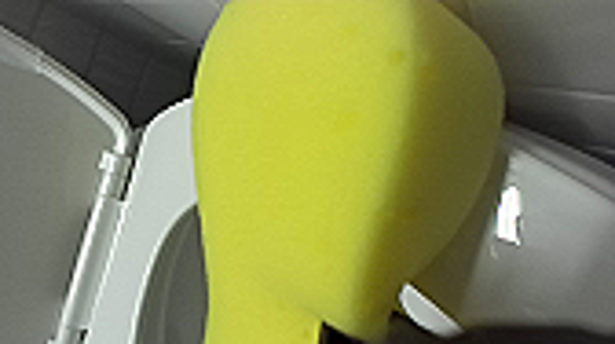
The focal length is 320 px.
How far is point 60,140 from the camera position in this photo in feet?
0.972

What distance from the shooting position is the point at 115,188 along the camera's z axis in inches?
12.23

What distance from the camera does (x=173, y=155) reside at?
285 mm

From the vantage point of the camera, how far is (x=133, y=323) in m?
0.278

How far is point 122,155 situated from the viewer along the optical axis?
0.318m

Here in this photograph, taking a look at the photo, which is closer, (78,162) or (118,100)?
(78,162)

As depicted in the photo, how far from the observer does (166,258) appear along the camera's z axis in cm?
28.9

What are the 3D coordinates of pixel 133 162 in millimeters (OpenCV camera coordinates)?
(-166, -12, 321)

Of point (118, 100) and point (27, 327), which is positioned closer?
point (27, 327)

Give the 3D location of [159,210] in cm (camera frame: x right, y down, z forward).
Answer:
(-12.4, 3.2, 28.5)

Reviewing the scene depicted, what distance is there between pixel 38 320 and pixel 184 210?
18.6 cm

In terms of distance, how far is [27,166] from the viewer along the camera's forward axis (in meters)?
0.284

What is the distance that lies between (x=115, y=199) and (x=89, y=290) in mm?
89

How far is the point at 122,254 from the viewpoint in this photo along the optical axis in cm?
29.9

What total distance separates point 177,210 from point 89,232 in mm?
103

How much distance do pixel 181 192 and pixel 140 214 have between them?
57 mm

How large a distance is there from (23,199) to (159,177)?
0.397ft

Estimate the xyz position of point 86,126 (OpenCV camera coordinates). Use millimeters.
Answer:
(-205, -47, 306)

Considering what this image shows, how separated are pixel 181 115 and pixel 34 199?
0.155 metres

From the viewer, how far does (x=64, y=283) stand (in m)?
0.307
